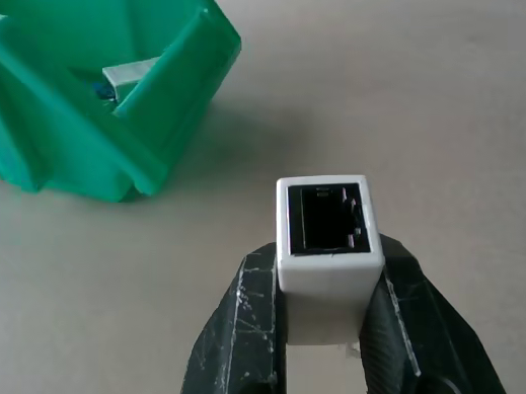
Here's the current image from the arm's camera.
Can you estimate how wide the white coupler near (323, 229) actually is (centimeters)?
Probably around 1.8 centimeters.
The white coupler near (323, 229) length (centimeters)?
It comes to about 3.5 centimeters.
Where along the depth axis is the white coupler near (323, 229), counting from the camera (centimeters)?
8.4 centimeters from the camera.
